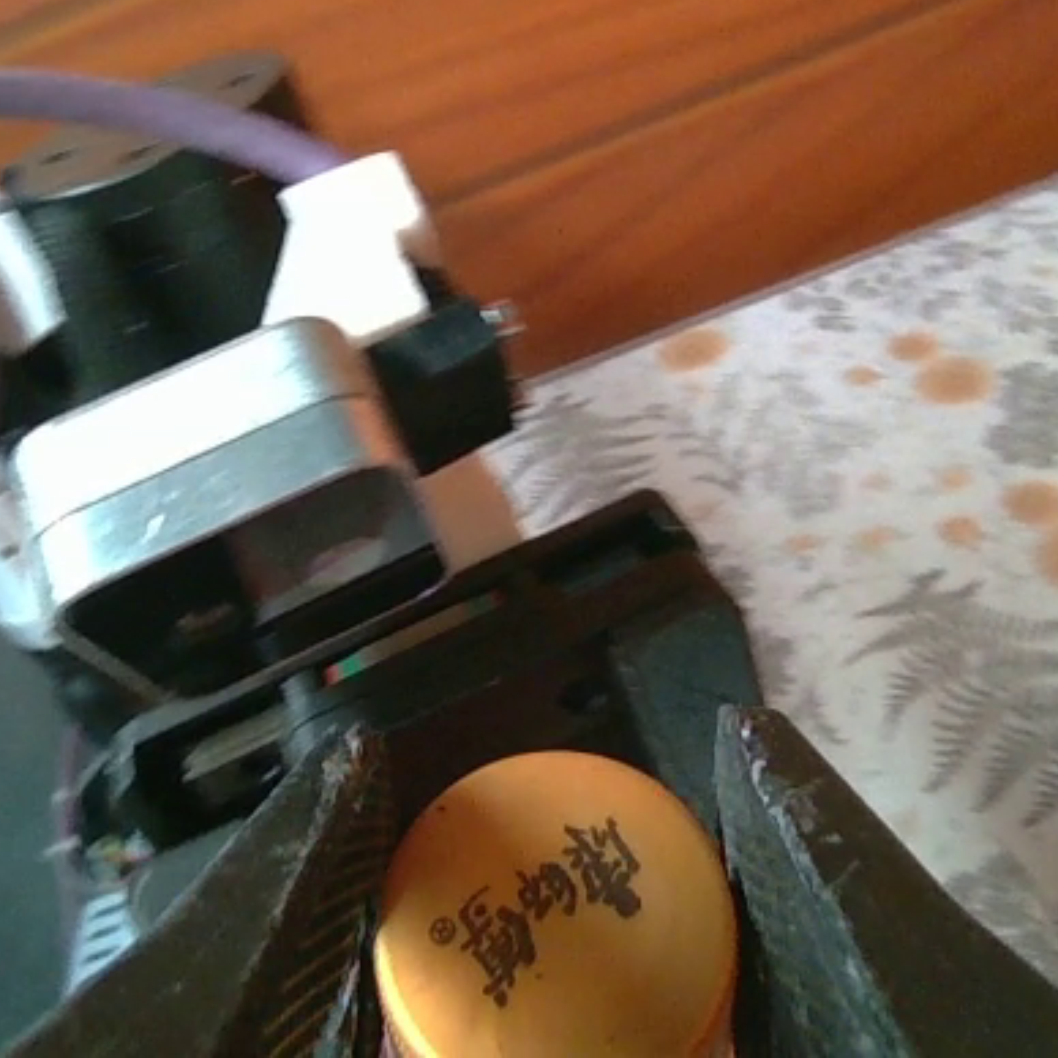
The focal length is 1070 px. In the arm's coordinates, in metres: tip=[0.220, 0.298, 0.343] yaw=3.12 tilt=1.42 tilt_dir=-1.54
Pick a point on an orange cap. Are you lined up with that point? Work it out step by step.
Orange cap: at (557, 923)
Where the gripper would land if lowered straight down: (549, 769)
Gap right in the image ≈ 0.001 m
Gap up in the image ≈ -0.017 m
Image right, in the arm's axes = (cos(yaw), sin(yaw)) = (cos(3.12), sin(3.12)) = (-1.000, 0.022)
Image up, in the arm's axes = (-sin(yaw), cos(yaw)) = (-0.022, -1.000)
Move = gap right × image right + gap up × image up = 0.001 × (-1.000, 0.022) + (-0.017) × (-0.022, -1.000) = (-0.001, 0.017) m
New position = tip + move = (0.220, 0.298) + (-0.001, 0.017) = (0.219, 0.315) m
Distance to move = √((-0.001)² + 0.017²) = 0.017 m
Lined up (within 0.02 m)? 0.017 < 0.02, so yes
